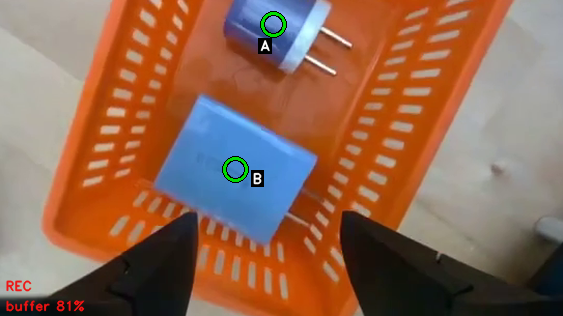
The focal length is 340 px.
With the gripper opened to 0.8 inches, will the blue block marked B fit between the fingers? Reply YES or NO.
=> NO
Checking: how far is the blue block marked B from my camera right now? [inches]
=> That's 5.0 inches.
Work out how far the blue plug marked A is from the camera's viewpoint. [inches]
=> Around 4.8 inches.
